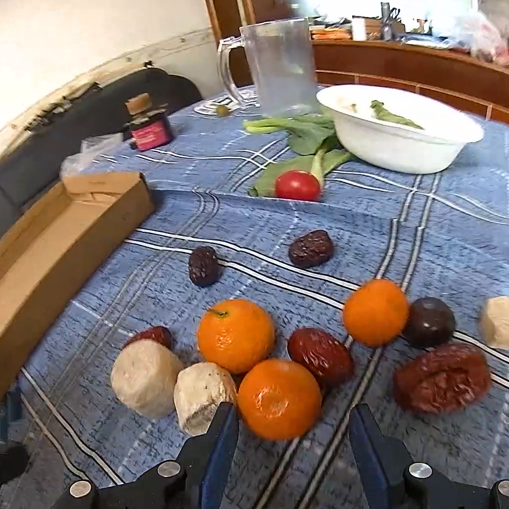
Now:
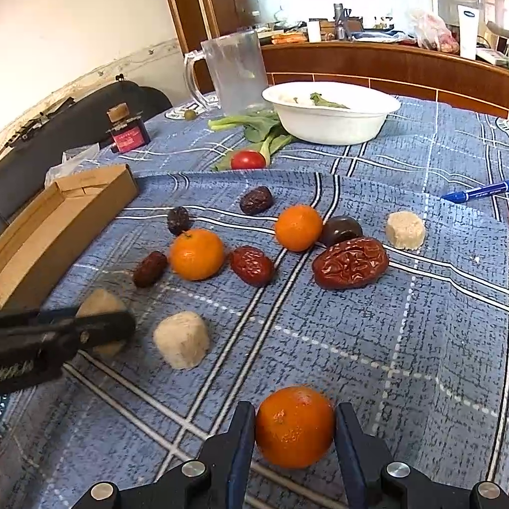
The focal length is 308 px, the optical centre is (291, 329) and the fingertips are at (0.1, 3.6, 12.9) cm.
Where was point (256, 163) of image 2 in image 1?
[309, 190]
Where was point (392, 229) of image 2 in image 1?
[491, 324]
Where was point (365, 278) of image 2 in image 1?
[461, 406]
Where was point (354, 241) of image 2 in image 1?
[457, 354]
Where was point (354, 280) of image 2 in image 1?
[447, 407]
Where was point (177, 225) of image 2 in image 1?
[202, 274]
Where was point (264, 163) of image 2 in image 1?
[318, 189]
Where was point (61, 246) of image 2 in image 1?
[62, 272]
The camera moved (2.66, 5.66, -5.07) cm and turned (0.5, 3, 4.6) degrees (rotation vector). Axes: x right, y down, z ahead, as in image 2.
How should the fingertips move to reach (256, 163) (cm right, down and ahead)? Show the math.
Same point in image 1: (309, 190)
Lens distortion: too large to triangulate
Depth by eye: about 25.0 cm
Right of the camera: about -3.2 cm
Down from the camera: about -15.2 cm
From the fingertips = (right, down, depth) - fingertips = (-3.2, -15.2, 25.0) - (0.1, 3.6, 12.9) = (-3.3, -18.8, 12.1) cm
Would the fingertips close on that exact spot? no
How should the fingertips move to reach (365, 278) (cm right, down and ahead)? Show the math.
Same point in image 1: (461, 406)
Lens distortion: noticeable, but triangulation still works here
Corrected for the turn = (461, 406) rotated by (-0.5, -3, -4.6) degrees = (446, 394)
Shift in y = 394 - 278 = 116 px
Pixels from centre = 394 - 329 = 65 px
Depth = (focal length * move down - pixels from centre * move ahead) / shift = (308 * 5.66 - 65 * (-5.07)) / 116 = (1743.28 - (-329.55)) / 116 = 2072.83 / 116 = 17.9 cm
Right of the camera = (x - centre x) * depth / focal length = (365 - 291) * 17.9 / 308 = 4.3 cm
Down from the camera = (y - centre y) * depth / focal length = (278 - 329) * 17.9 / 308 = -3.0 cm
From the fingertips = (right, down, depth) - fingertips = (4.3, -3.0, 17.9) - (0.1, 3.6, 12.9) = (4.2, -6.6, 5.0) cm
Would the fingertips close on that exact spot? no
